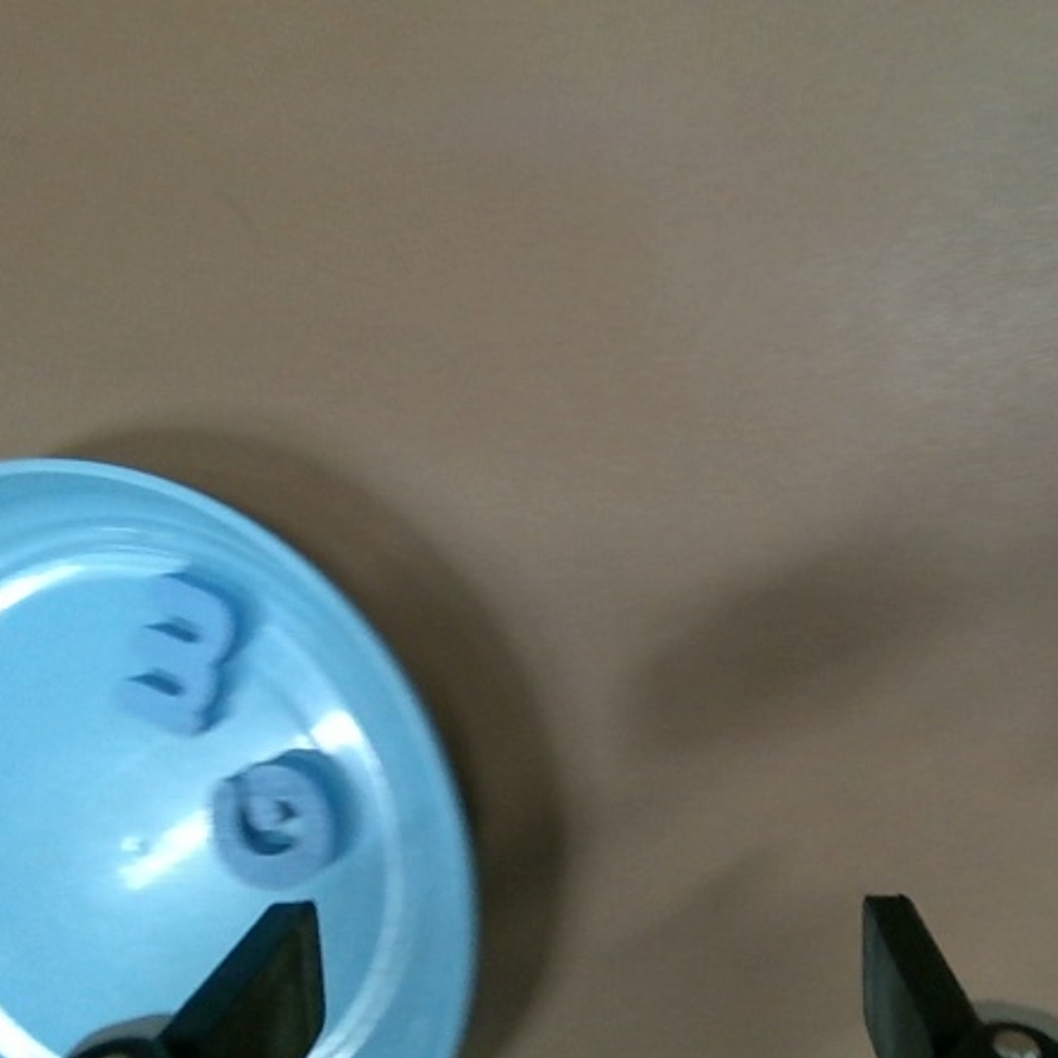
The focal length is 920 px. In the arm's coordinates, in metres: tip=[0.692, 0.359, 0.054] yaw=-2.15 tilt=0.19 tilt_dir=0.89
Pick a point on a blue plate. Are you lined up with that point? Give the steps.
Blue plate: pixel (155, 735)
Going straight down, the gripper lands at: (650, 805)
Gap right in the picture ≈ -0.126 m
Gap up in the picture ≈ 0.013 m
Picture right, in the arm's axes = (cos(yaw), sin(yaw)) = (cos(-2.15), sin(-2.15)) = (-0.547, -0.837)
Picture up, in the arm's axes = (-sin(yaw), cos(yaw)) = (0.837, -0.547)
Move = gap right · picture right + gap up · picture up = -0.126 · (-0.547, -0.837) + 0.013 · (0.837, -0.547) = (0.080, 0.098) m
Goal = tip + move = (0.692, 0.359) + (0.080, 0.098) = (0.772, 0.457) m
Length of the move = √(0.080² + 0.098²) = 0.127 m
Lined up (within 0.02 m)? 0.127 ≥ 0.02, so no
